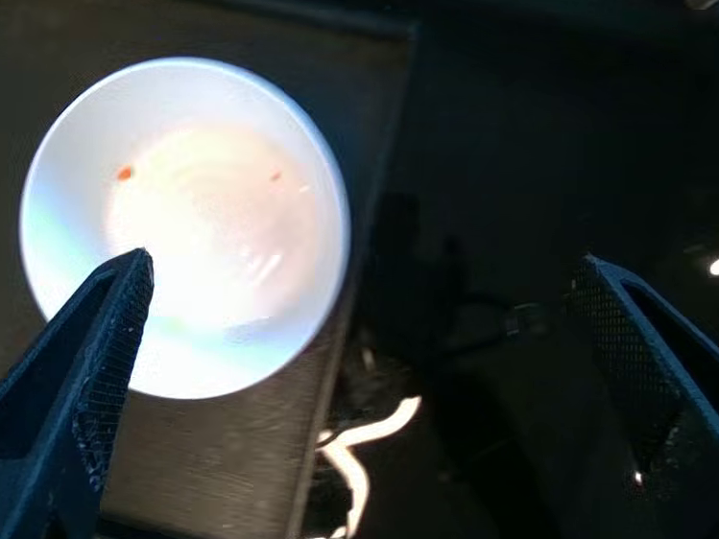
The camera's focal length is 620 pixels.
- I'd like the distance from the camera to the dish @ (186, 226). I need it in cm. Tell me briefly.
- Estimated at 26.4 centimeters.
- What is the true 3D distance from the spot at pixel (622, 83) to the dish @ (186, 226)? I need it in cm. Tell me briefly.
- Roughly 19.0 centimeters.
- What is the distance between the camera and the spot at pixel (98, 188)? I need it in cm. Tell me briefly.
- About 25.6 centimeters from the camera.
- does the camera sit more than 10 centimeters from the spot at pixel (305, 18)
- Yep.
